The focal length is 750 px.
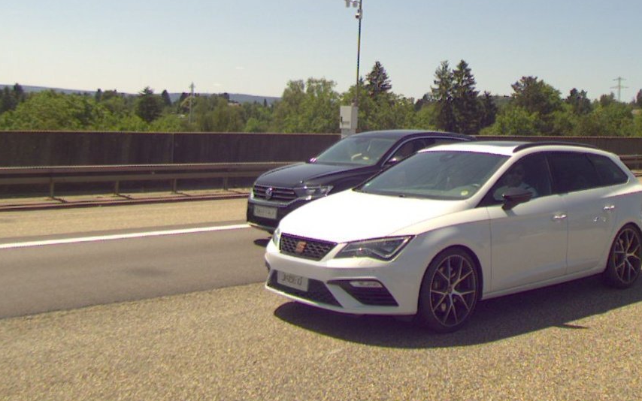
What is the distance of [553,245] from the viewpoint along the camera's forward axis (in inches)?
256

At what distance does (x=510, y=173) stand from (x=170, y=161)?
39.9 ft

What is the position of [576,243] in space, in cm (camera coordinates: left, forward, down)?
(-232, 673, 38)

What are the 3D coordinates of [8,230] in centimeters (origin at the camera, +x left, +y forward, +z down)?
(462, 1136, 41)

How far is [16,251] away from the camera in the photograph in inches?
370

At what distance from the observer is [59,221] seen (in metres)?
12.4

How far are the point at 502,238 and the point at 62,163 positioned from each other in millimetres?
12392

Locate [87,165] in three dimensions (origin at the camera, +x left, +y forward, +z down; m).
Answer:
(5.10, 16.57, -0.76)

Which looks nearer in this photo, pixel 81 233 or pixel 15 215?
pixel 81 233

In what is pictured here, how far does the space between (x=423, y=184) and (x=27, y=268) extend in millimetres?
4324

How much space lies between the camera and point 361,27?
20439 millimetres

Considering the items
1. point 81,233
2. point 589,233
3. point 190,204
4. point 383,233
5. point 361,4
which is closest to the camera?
point 383,233

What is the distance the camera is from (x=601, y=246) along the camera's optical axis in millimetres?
7006

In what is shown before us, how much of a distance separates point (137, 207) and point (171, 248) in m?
5.51

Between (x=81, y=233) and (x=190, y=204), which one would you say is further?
(x=190, y=204)

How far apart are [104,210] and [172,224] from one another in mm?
2746

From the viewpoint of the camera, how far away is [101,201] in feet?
49.7

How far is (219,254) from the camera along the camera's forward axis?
9.15m

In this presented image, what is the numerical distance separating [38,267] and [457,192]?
15.4 ft

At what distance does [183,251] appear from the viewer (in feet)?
30.9

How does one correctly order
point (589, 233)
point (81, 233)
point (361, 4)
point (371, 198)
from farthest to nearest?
point (361, 4), point (81, 233), point (589, 233), point (371, 198)

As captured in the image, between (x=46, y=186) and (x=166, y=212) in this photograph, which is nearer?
(x=166, y=212)

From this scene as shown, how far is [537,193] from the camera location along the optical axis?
6.77m
